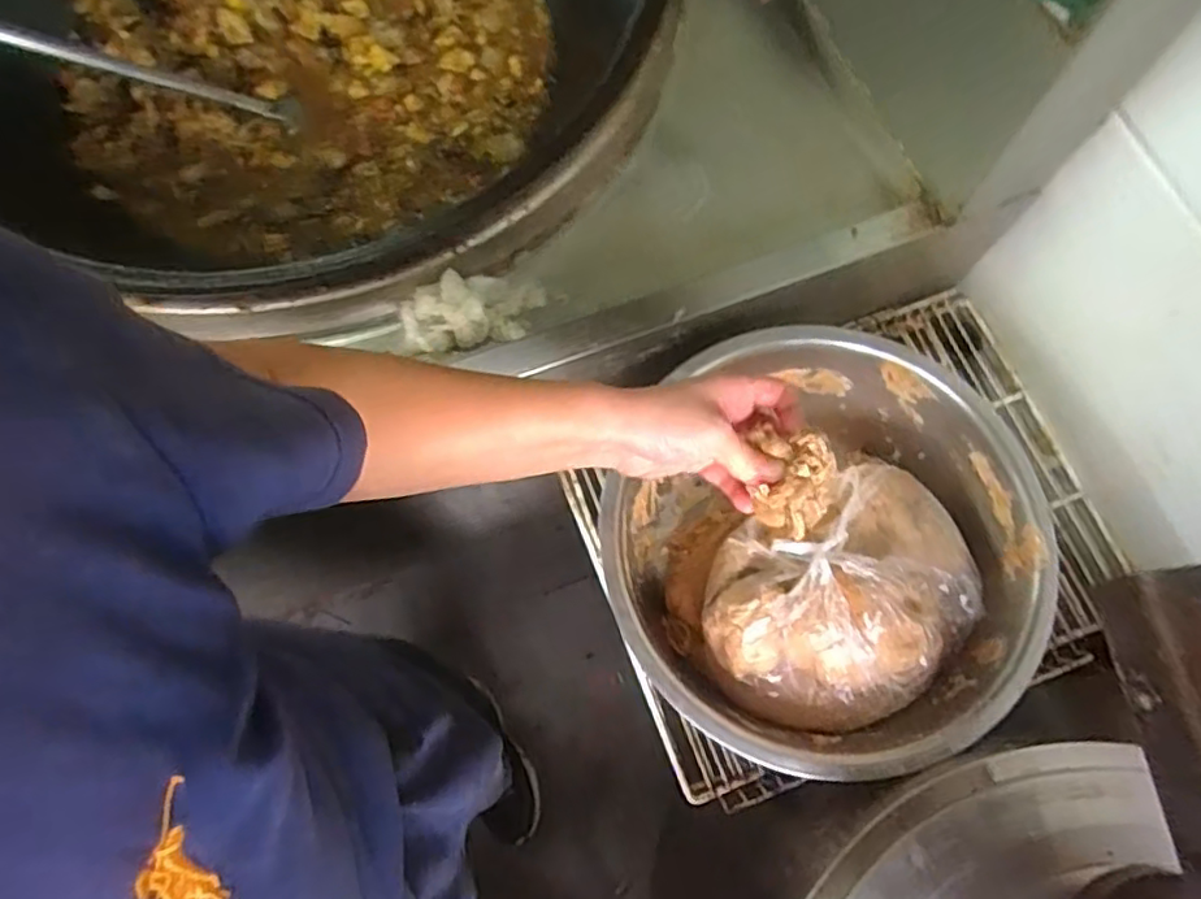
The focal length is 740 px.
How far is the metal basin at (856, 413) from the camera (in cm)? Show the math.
Opposite edges: (601, 553), (1058, 553)
Real span ≈ 41.6 cm
Span in pixels = 1058 - 601 = 457 px
Distance = focal length × real span / span in pixels = 740 × 41.6 / 457 = 67.4 cm
